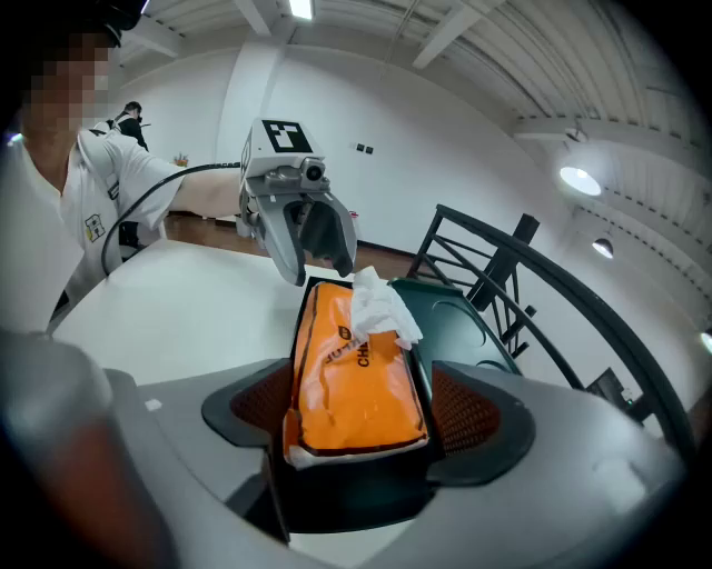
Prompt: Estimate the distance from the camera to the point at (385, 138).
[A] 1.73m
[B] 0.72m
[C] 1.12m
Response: [A]

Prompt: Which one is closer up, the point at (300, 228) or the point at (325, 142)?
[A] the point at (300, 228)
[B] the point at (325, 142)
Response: [A]

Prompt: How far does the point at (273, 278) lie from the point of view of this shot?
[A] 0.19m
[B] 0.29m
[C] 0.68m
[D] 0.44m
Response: [B]

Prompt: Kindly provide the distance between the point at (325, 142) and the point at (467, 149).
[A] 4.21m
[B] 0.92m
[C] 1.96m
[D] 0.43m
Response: [C]

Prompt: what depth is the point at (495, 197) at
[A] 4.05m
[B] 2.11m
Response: [B]

